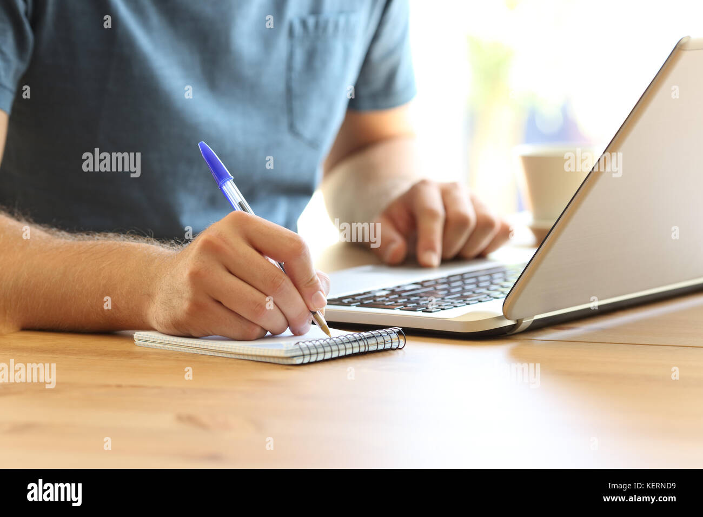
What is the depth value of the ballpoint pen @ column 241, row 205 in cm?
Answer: Roughly 66.9cm from the viewpoint.
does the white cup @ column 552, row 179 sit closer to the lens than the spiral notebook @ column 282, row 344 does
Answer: No.
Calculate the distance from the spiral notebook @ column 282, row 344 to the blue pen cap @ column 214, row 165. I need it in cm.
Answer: ~12.6cm
